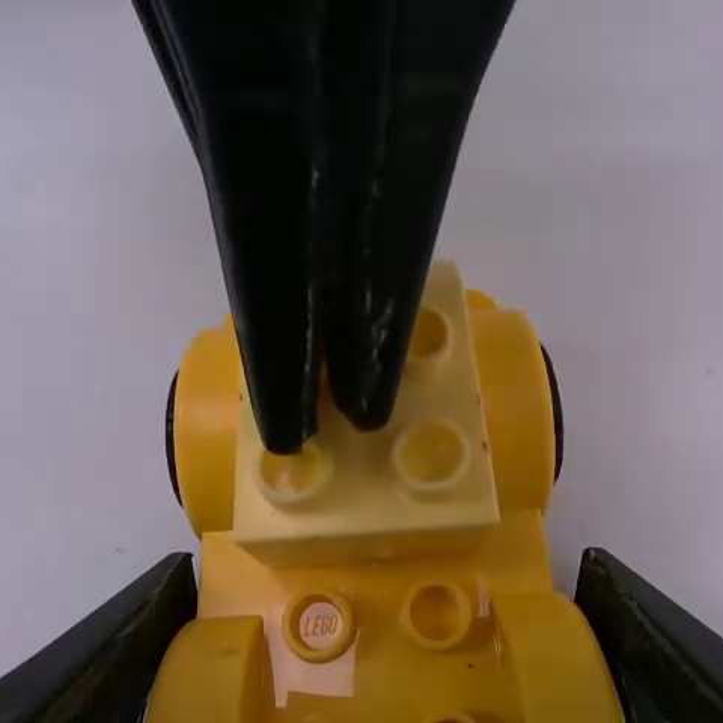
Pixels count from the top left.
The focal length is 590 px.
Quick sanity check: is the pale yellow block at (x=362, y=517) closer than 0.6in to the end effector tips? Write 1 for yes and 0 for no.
0
